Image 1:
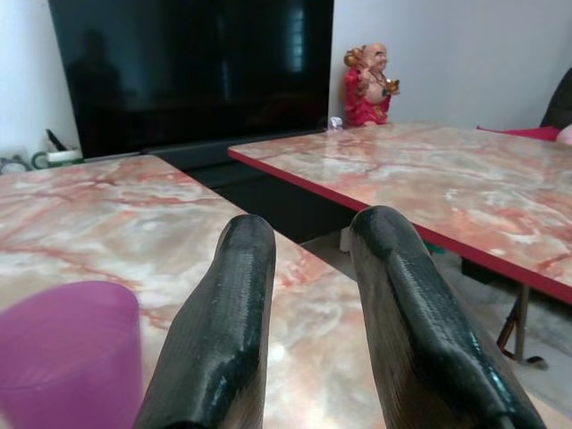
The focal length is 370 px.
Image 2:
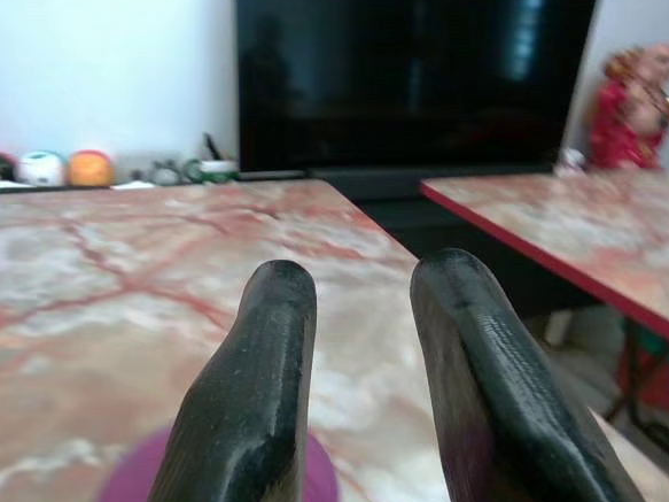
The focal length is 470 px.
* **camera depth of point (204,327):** 36.6 centimeters
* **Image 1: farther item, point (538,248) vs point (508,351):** point (508,351)
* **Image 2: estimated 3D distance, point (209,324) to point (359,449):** 16.8 centimeters
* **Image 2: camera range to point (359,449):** 26.1 centimeters
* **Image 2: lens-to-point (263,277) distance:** 9.2 centimeters
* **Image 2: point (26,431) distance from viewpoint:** 26.1 centimeters
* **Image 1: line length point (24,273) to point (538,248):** 59.7 centimeters
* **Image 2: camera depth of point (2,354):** 32.3 centimeters
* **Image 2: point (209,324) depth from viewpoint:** 36.9 centimeters
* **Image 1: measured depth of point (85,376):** 16.2 centimeters
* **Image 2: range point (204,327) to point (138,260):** 15.6 centimeters
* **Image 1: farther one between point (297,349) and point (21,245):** point (21,245)
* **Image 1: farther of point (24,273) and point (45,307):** point (24,273)
